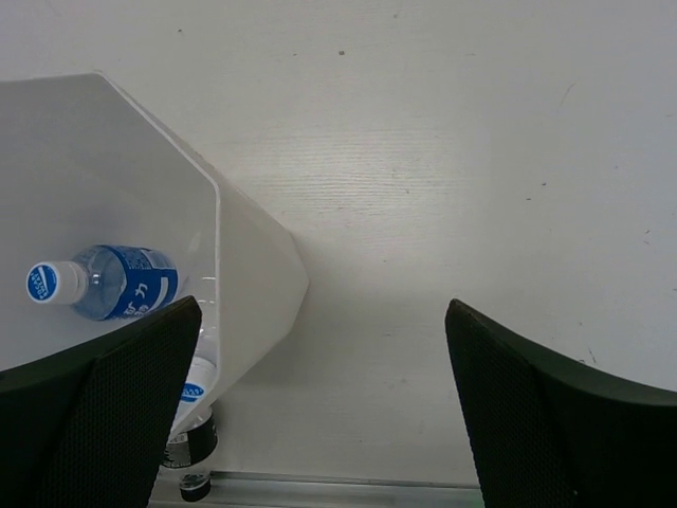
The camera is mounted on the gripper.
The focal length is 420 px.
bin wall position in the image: <250, 264>
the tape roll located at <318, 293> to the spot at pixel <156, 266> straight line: Not in this picture
